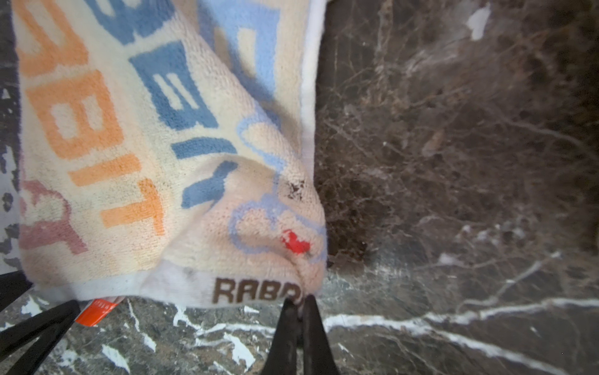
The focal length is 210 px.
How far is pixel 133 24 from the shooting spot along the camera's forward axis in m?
0.087

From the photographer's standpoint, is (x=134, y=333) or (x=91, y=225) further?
(x=134, y=333)

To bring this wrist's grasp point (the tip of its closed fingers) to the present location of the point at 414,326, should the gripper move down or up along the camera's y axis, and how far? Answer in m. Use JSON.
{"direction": "down", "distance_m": 0.022}

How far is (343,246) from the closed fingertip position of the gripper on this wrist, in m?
0.039

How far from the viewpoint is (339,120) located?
104 mm

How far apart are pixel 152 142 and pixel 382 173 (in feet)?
0.382

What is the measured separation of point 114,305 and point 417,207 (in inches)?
7.90

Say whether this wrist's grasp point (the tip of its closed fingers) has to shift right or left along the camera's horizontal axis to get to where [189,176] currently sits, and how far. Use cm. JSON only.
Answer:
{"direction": "left", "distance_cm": 5.3}

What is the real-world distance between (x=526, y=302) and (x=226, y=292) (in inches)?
5.72

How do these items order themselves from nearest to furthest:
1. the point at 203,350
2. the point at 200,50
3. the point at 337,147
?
1. the point at 200,50
2. the point at 337,147
3. the point at 203,350

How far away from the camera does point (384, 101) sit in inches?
3.89

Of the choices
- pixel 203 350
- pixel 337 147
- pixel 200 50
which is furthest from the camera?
pixel 203 350

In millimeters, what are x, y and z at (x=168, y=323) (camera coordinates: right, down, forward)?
(-91, 89, 147)

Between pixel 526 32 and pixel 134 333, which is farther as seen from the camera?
pixel 134 333

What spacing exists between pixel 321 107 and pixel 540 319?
14.9cm

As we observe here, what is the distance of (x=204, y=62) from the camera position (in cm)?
8.6

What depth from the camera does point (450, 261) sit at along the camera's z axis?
10.7cm

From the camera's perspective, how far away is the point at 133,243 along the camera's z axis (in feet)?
0.405

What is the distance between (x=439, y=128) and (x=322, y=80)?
0.058m

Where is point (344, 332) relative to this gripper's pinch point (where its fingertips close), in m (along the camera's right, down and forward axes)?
(0.029, 0.030, 0.031)

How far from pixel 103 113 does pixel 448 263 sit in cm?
18.8

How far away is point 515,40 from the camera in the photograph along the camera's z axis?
8.7 cm

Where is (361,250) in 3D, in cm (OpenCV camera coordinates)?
(3.4, 3.2, 11.4)

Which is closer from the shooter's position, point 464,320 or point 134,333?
point 464,320

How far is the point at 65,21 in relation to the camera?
0.313 ft

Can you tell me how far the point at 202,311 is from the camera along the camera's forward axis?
13.9cm

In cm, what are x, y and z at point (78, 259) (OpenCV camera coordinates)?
(-13.6, 4.1, 12.9)
